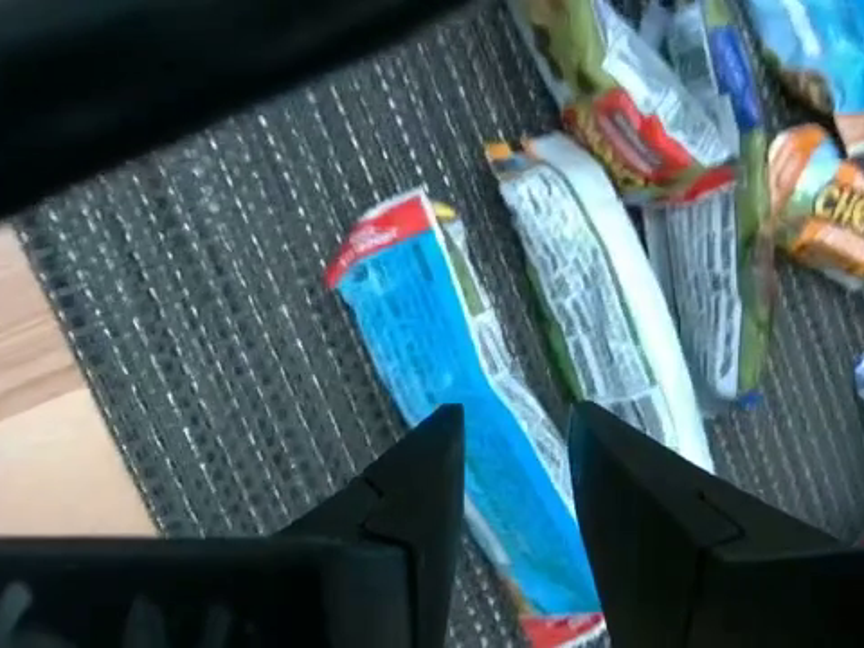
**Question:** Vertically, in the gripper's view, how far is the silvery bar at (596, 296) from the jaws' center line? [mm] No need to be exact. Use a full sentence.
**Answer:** The tool-frame vertical offset from the gripper line to the silvery bar at (596, 296) comes out to 8 mm up.

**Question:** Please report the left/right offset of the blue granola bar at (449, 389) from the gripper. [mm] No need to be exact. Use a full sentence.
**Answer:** To line the gripper up with the blue granola bar at (449, 389), it needs to move 16 mm left.

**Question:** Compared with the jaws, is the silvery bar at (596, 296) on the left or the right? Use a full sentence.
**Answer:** The silvery bar at (596, 296) lies to the gripper's right.

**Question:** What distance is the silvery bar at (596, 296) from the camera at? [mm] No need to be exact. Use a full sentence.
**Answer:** The silvery bar at (596, 296) has a depth from the camera of 164 mm.

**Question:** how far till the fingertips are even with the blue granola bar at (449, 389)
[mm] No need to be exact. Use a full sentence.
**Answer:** The along-axis distance from the fingertips to the blue granola bar at (449, 389) works out to 44 mm.

